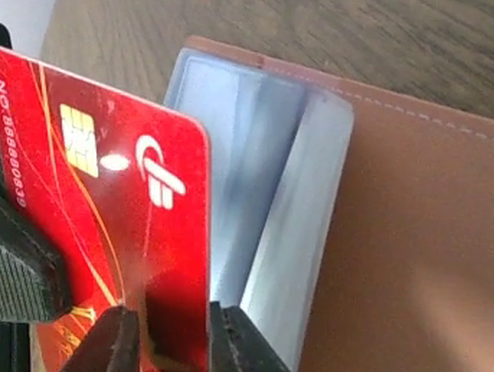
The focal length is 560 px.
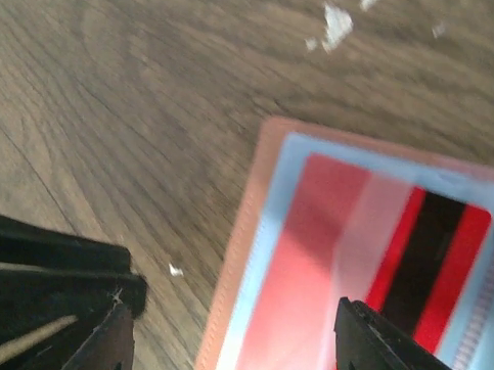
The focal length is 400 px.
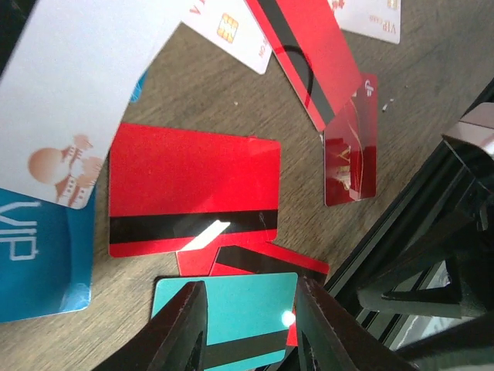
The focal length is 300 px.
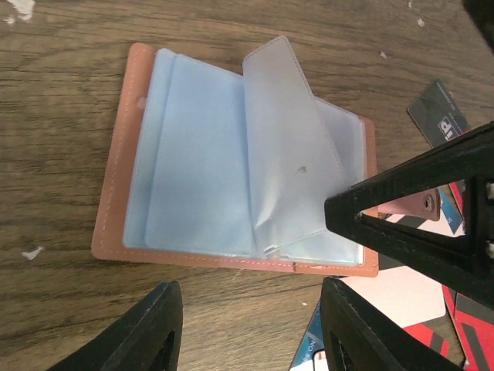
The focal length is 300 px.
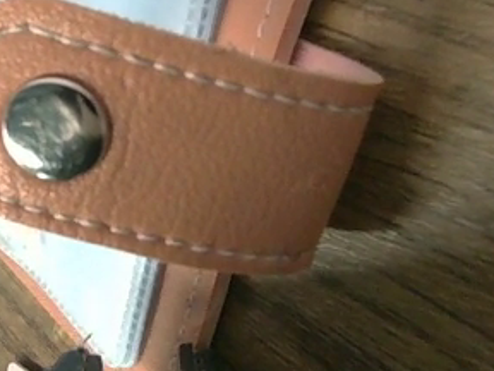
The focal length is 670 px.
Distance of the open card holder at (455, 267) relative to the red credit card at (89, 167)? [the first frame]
6.3 cm
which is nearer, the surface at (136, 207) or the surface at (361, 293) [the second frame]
the surface at (361, 293)
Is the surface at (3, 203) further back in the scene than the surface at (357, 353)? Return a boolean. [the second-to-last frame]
true
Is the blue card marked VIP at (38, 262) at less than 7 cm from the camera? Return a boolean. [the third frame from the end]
false
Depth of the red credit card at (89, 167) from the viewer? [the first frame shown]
8.7 cm
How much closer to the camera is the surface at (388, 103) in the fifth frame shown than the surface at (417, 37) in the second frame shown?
5.1 cm
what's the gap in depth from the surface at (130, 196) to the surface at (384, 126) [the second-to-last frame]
8.3 cm
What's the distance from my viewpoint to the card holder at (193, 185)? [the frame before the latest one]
14.4 cm
